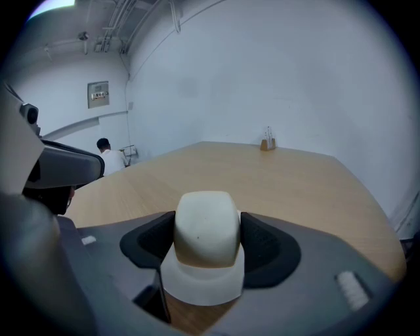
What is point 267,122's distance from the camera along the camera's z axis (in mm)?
513

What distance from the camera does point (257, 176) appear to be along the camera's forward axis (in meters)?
0.298

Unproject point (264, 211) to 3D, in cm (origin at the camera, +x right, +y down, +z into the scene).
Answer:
(11.4, 9.7, 18.5)

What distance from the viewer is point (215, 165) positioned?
1.298 feet

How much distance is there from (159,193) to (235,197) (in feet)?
0.705

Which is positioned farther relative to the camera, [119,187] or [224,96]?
[224,96]

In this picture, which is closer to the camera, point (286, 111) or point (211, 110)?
point (286, 111)

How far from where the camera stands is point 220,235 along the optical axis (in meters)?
0.068

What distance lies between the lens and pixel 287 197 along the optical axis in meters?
0.203

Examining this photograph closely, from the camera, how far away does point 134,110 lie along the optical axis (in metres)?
1.445

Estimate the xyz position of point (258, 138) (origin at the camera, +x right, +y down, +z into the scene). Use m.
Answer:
(0.299, -0.166, 0.576)

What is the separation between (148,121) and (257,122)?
1.424m

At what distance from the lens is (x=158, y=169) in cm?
40.9

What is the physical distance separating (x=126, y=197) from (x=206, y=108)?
73.8 centimetres

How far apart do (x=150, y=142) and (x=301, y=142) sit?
1.711m

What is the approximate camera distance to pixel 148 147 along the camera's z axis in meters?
1.453

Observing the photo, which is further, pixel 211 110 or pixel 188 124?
pixel 188 124
